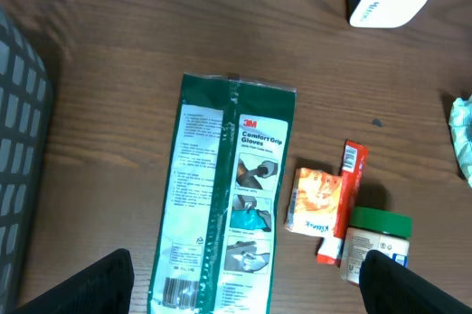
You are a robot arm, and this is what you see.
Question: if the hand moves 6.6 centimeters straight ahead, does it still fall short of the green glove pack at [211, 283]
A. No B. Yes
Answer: B.

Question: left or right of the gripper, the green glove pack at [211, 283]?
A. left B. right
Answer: A.

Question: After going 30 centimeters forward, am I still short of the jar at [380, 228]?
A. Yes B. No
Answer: B.

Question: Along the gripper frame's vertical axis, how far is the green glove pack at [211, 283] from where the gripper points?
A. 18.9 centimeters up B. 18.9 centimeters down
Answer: B.

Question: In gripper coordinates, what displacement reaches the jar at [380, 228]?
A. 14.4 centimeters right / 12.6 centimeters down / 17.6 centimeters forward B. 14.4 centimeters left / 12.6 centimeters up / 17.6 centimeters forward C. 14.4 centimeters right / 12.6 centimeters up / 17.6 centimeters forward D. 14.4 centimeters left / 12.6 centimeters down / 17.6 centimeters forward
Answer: A.

